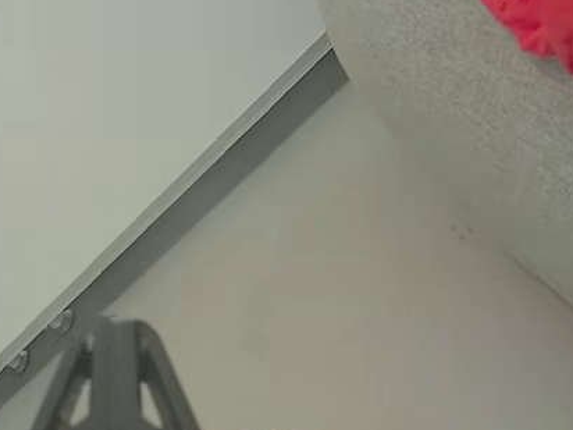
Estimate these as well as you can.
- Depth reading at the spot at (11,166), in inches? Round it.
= 27
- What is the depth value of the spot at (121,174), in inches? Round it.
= 29
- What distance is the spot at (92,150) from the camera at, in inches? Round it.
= 28
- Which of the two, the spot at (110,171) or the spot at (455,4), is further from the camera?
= spot at (110,171)
